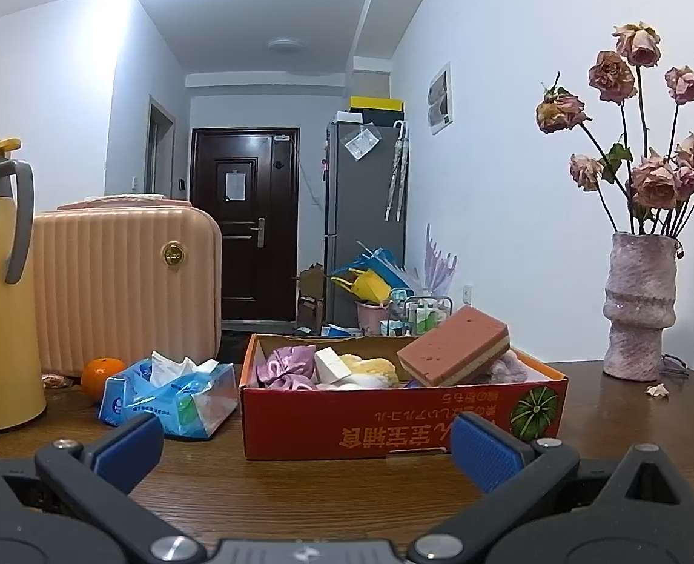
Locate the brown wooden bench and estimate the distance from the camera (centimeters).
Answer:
(311,498), 32.7 centimeters

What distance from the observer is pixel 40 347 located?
20.17 inches

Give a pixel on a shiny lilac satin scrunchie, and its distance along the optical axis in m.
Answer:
(288,368), 0.462 m

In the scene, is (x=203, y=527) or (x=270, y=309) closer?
(x=203, y=527)

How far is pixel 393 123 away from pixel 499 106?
5.398 ft

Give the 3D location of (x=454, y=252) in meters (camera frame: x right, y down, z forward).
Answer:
(0.537, -0.147, 2.222)

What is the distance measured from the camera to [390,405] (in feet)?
1.27

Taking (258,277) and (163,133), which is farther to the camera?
(258,277)

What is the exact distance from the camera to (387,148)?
315.4 centimetres

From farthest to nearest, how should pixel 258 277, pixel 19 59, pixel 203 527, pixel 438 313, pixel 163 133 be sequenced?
pixel 258 277
pixel 163 133
pixel 19 59
pixel 438 313
pixel 203 527

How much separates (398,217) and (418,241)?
0.40 metres

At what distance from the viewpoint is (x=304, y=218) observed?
4.82 meters

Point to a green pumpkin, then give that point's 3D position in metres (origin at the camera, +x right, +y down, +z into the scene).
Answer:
[535,414], at (0.190, 0.129, 0.413)

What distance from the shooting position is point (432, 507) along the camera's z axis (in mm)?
315

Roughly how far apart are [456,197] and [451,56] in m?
0.77

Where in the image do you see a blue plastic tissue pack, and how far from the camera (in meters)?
(172, 401), 0.418 meters

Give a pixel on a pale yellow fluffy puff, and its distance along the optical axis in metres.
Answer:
(375, 369), 0.509 metres

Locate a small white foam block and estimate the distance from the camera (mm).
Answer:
(330, 366), 470 mm

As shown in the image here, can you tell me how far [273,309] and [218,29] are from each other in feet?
9.60

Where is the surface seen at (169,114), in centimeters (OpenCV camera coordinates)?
(-160.8, -157.3, 376.0)

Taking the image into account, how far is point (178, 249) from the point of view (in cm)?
53.5

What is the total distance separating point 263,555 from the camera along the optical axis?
53 millimetres

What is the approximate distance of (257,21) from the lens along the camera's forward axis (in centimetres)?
321.3
